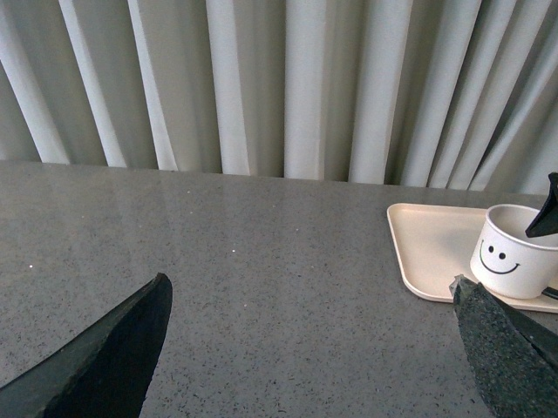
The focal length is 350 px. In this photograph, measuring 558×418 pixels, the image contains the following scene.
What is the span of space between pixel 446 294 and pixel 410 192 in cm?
27.2

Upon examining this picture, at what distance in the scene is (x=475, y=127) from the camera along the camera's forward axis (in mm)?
595

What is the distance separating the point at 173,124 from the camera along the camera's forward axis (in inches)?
25.89

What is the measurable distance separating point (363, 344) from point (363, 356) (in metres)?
0.015

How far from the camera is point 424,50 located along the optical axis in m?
0.570

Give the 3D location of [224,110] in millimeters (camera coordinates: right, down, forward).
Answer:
(-98, -191, 636)

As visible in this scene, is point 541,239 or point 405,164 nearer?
point 541,239

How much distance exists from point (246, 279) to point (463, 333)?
1.202 feet

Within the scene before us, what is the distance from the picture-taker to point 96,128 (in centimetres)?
73.0

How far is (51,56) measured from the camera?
0.648 metres

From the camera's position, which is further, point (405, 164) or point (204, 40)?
point (405, 164)

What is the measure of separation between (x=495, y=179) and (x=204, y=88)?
585 millimetres

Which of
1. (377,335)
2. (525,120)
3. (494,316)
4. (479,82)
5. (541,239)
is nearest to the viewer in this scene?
(494,316)

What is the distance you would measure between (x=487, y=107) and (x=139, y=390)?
65.4 centimetres

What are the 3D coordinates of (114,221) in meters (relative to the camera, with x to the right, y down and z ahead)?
(-0.264, 0.011, 0.560)

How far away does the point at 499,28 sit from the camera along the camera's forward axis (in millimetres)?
496

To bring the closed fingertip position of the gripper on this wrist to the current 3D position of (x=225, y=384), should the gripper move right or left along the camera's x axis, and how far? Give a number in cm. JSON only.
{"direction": "left", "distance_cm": 5.8}

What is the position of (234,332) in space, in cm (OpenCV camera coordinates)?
(-4.7, 12.7, 37.3)

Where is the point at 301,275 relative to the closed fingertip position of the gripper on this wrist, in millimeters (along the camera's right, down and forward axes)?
(21, 58, 351)

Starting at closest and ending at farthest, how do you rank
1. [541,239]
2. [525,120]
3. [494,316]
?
[494,316] → [541,239] → [525,120]

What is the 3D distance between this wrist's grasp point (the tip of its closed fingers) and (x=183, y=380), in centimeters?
27.8

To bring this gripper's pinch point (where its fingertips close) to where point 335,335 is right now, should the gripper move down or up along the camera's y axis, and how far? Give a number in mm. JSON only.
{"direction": "down", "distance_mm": 109}

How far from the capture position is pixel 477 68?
1.754ft

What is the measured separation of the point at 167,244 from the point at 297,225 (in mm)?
199

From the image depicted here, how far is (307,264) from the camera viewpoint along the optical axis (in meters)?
0.472

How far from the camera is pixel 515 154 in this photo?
0.635 m

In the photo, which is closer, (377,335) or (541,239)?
(377,335)
